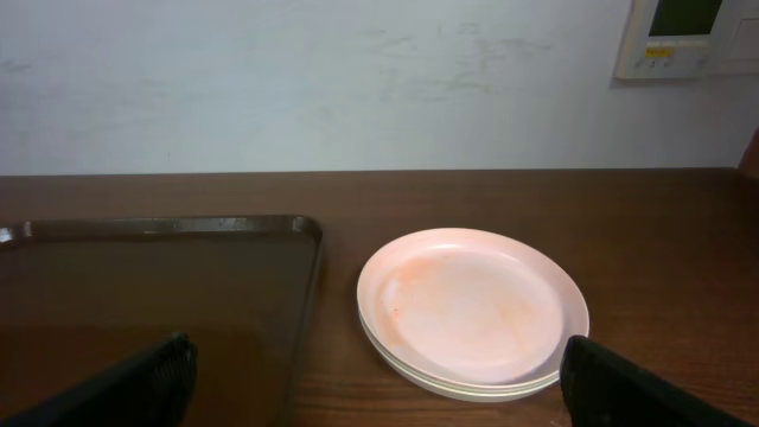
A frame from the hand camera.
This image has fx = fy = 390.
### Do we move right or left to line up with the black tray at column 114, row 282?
left

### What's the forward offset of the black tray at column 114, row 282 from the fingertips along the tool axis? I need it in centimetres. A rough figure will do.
26

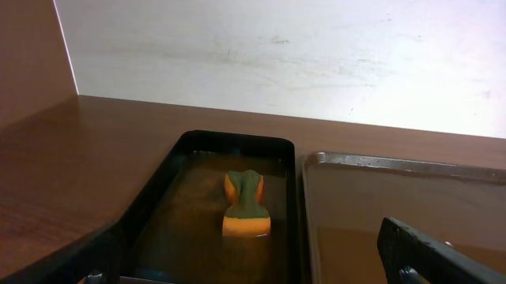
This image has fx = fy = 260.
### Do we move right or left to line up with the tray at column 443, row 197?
right

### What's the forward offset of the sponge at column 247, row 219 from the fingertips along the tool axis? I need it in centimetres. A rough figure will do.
15

